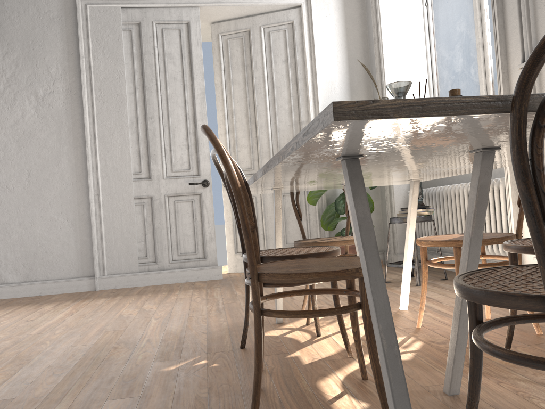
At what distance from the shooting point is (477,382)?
1.08m

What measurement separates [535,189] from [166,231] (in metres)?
4.32

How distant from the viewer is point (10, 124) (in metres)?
4.59

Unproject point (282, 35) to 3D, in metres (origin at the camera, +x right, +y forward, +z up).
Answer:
(0.11, 5.11, 1.87)

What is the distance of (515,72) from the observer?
2.81 m

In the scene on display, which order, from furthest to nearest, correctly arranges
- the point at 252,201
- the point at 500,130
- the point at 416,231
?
the point at 416,231, the point at 252,201, the point at 500,130

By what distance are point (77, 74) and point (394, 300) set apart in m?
3.70

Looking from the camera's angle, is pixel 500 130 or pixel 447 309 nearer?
pixel 500 130

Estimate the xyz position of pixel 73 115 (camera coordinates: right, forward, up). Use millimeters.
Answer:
(-1972, 4669, 922)

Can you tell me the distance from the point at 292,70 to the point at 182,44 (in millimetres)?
1183

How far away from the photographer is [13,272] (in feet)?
15.0

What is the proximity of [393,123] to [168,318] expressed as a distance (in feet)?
8.48

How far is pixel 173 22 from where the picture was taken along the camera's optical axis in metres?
4.85

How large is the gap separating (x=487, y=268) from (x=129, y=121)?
4267mm

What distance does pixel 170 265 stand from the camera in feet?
15.7

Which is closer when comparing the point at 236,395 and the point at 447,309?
the point at 236,395

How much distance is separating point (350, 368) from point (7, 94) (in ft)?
14.3

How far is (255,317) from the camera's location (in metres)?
1.39

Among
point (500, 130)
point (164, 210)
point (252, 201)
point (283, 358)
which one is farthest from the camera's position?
point (164, 210)

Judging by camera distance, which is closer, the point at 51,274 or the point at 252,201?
the point at 252,201

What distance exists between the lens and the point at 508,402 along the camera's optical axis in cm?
142

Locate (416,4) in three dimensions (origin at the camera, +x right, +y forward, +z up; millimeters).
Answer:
(1474, 4815, 2081)

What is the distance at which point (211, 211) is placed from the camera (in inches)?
191
